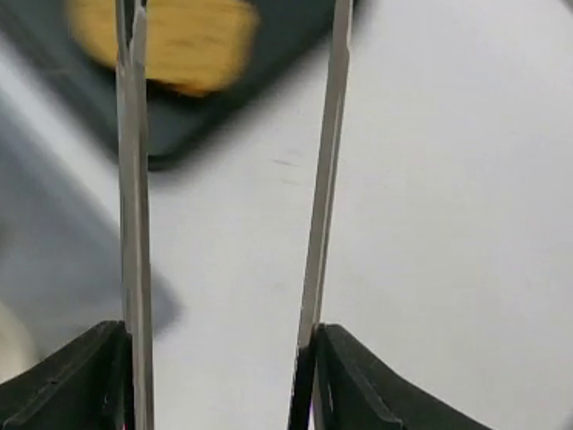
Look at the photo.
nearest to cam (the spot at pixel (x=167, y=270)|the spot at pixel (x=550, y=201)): The spot at pixel (x=167, y=270)
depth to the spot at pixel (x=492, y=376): 45.2 centimeters
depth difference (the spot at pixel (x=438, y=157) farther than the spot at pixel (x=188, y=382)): 9.4 centimeters
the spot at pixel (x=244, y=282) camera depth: 40.5 centimeters
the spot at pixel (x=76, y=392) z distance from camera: 10.6 centimeters
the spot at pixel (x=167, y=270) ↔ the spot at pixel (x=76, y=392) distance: 28.7 centimeters
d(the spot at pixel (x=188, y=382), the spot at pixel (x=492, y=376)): 22.7 centimeters
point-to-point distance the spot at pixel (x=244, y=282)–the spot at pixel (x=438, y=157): 18.2 centimeters
